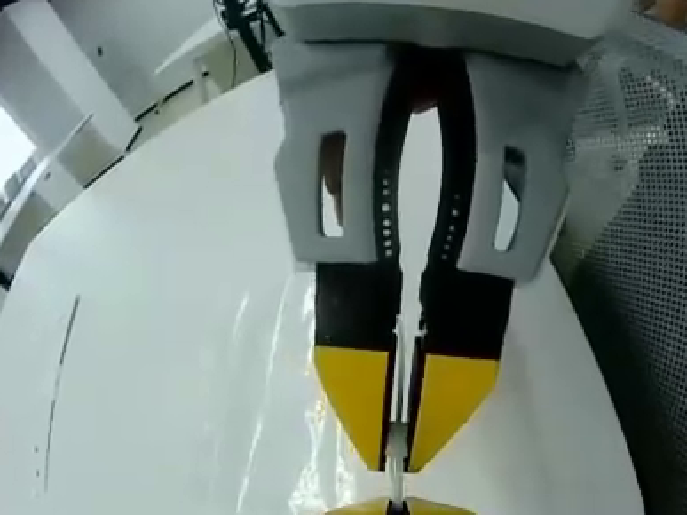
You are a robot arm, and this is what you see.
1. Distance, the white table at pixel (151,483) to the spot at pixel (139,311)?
Around 0.197 meters.
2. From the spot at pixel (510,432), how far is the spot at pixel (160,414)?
Around 0.277 meters.
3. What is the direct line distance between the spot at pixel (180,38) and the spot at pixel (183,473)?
Around 4.645 meters.
